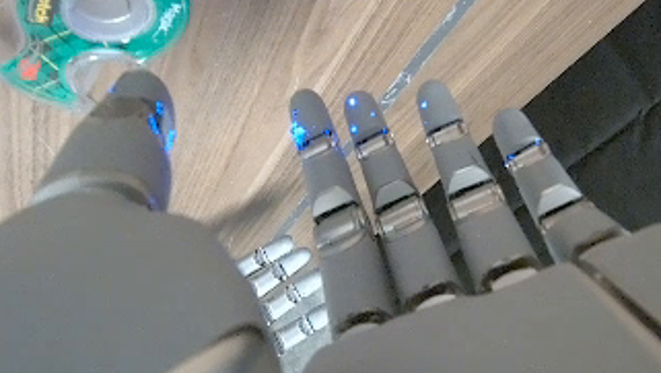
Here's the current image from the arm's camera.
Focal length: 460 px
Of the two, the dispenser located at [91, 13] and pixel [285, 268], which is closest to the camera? The dispenser located at [91, 13]
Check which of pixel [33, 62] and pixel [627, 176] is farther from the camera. Pixel [627, 176]
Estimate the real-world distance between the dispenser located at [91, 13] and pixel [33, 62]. 3.0 centimeters
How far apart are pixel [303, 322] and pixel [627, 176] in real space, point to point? 40.5 centimeters
